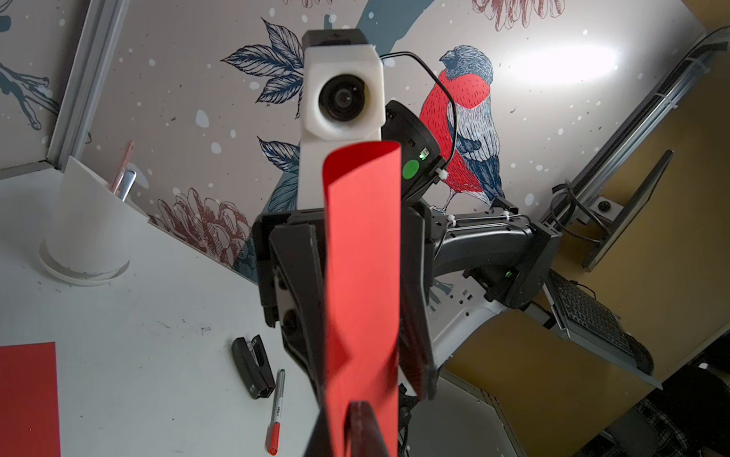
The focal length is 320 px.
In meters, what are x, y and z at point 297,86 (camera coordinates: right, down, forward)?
(-0.144, -0.282, 0.672)

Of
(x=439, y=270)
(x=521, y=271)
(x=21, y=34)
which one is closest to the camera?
(x=439, y=270)

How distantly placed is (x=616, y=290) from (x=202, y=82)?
1148 mm

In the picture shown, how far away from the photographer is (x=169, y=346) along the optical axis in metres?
0.481

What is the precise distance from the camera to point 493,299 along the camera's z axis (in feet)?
1.505

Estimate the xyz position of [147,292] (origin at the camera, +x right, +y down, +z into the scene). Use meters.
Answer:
(-0.380, 0.105, 0.533)

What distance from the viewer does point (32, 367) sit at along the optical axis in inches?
13.92

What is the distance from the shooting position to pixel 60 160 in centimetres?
67.2

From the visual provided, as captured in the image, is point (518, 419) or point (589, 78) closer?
point (589, 78)

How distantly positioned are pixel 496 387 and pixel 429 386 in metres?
1.058

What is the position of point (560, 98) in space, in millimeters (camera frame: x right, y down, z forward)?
(418, -260, 709)

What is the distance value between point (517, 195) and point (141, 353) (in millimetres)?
801

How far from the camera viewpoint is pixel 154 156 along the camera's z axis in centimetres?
70.4

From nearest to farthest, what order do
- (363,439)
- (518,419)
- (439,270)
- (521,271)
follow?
(363,439), (439,270), (521,271), (518,419)

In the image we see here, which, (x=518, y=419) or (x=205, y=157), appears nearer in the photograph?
(x=205, y=157)

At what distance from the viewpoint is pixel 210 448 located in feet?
1.323

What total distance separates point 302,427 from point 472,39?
2.470ft

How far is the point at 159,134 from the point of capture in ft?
2.265

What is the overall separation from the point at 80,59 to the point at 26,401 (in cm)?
60.5

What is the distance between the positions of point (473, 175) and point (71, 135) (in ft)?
2.955

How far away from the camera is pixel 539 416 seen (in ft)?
3.480

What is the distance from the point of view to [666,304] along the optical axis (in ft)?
3.015
